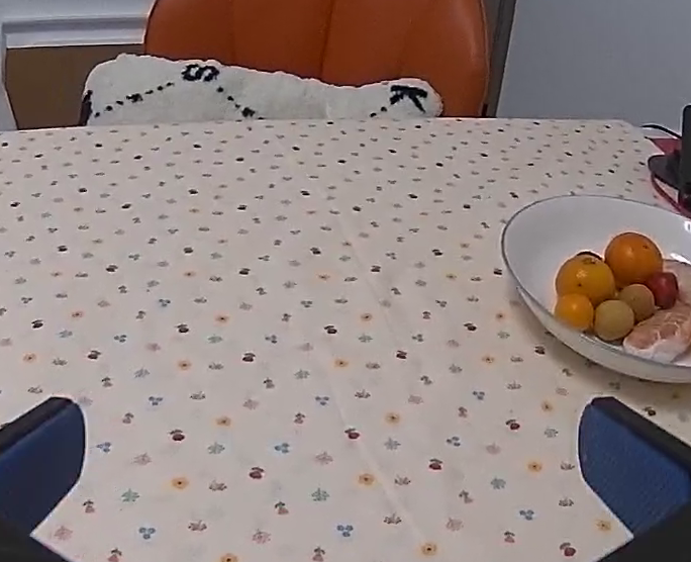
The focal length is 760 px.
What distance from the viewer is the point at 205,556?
311 mm

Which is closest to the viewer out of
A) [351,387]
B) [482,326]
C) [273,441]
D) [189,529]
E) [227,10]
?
[189,529]

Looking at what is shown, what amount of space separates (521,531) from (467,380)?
0.357ft

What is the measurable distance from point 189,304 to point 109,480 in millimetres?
149

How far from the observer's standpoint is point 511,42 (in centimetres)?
201.5

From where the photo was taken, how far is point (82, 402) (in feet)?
1.244

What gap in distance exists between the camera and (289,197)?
59.3 cm

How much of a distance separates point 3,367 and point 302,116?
63.4 centimetres

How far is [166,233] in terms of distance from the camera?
52.8cm

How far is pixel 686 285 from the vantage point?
49.2cm

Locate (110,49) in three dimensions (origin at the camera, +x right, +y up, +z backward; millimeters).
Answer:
(-575, 561, -1716)

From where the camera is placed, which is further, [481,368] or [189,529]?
[481,368]

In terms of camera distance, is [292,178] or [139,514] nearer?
[139,514]

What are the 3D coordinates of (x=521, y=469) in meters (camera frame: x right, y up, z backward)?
(0.090, -0.098, -0.372)

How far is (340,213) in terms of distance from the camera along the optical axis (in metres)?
0.575

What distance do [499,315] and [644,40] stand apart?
48.73 inches

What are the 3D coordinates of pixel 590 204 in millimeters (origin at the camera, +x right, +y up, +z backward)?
(187, 56, -552)

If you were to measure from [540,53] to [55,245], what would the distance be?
164.8 centimetres

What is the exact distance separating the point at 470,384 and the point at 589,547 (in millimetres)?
125

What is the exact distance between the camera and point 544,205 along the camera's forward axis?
53.6 centimetres

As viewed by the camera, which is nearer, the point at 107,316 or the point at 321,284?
the point at 107,316

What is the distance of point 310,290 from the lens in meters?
0.490

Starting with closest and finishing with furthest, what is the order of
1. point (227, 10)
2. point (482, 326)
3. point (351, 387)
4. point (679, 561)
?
1. point (679, 561)
2. point (351, 387)
3. point (482, 326)
4. point (227, 10)
